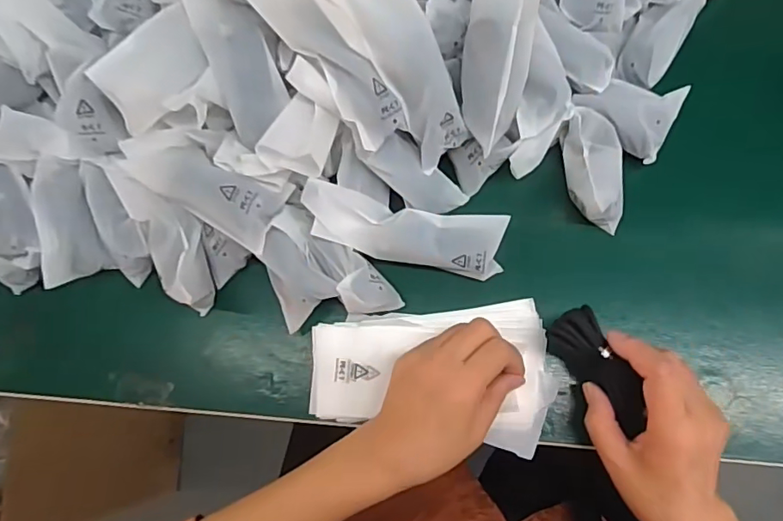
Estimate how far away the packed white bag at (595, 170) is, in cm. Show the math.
Endpoints: (590, 108), (593, 224)
Physical span ≈ 8.7 cm
Span in pixels = √((593 − 590)² + (224 − 108)²) = 116 px
Focal length ≈ 520 px
Depth = focal length × physical span ÷ span in pixels = 520 × 8.7 ÷ 116 = 39.0 cm
